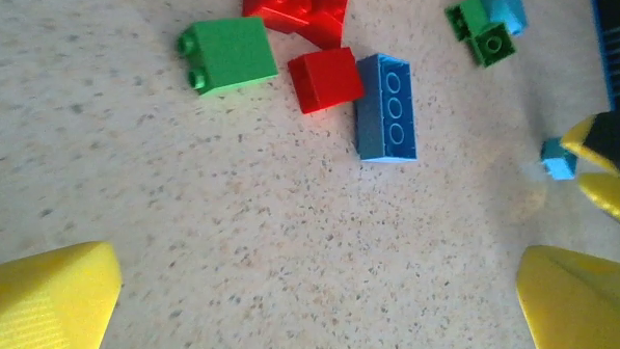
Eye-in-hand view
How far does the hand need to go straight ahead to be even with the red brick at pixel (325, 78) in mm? 143
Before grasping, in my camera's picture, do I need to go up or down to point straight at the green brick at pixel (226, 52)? up
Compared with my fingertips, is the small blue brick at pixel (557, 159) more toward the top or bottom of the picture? top
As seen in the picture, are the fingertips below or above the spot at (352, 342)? above
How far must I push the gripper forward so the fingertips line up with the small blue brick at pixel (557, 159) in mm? 281
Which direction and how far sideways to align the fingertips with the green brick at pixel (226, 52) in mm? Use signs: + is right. -43
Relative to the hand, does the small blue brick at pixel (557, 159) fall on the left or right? right
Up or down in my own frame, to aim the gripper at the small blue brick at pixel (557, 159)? down
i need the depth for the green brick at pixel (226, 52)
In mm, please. 188
